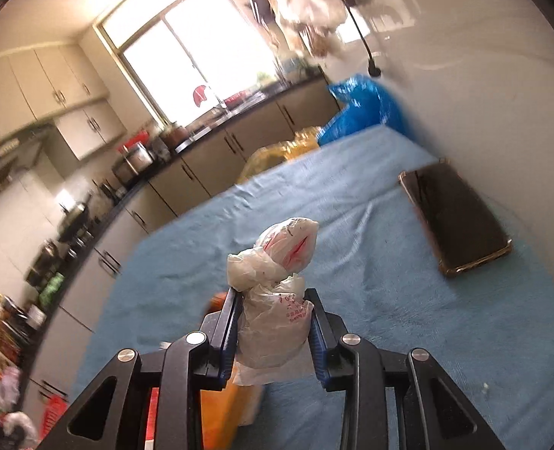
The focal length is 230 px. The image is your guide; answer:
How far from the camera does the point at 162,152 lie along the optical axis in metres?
1.821

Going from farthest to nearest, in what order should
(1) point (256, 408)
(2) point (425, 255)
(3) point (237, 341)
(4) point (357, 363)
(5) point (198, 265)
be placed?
1. (5) point (198, 265)
2. (2) point (425, 255)
3. (1) point (256, 408)
4. (3) point (237, 341)
5. (4) point (357, 363)

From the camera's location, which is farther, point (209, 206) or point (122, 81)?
point (122, 81)

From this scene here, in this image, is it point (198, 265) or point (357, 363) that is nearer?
point (357, 363)

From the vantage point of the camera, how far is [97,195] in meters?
1.424

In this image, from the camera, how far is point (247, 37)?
1.447m

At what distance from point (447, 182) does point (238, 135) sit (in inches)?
54.16

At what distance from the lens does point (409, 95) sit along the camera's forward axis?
0.434 metres

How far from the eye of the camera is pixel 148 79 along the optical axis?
5.319 feet

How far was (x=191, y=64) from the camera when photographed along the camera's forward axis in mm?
1574

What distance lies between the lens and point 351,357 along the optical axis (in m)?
0.069

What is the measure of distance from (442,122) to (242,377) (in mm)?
530

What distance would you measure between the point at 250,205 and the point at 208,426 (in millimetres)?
355

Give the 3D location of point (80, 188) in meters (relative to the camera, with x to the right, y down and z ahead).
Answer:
(-1.636, -0.328, 1.420)

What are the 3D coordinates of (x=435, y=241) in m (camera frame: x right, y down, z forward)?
(0.147, 0.014, 0.181)

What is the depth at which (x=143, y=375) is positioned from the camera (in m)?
0.058

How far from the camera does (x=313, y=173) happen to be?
1.320 feet

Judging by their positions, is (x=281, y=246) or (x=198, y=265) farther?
(x=198, y=265)

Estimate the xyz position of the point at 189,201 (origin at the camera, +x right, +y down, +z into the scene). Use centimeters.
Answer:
(-66.5, -18.1, 168.0)

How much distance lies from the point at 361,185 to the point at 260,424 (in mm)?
307

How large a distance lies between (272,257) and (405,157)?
300 millimetres

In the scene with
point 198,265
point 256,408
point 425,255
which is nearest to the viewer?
point 256,408

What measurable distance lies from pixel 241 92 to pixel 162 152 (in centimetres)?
85.3
